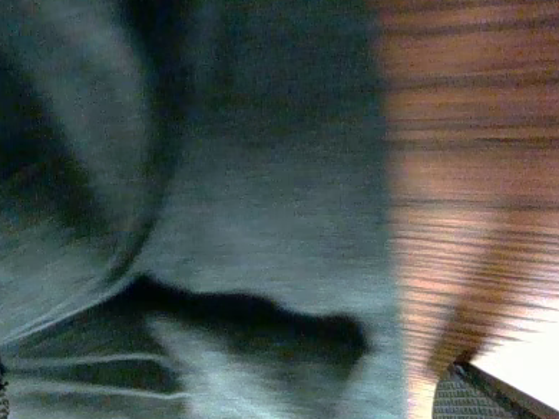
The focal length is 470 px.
Query: Is the closest approach of the TCP's axis to the dark garment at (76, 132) within 3.1 cm?
Result: no
Query: how far till the fingertips are even with the dark garment
Result: ~1.5 cm
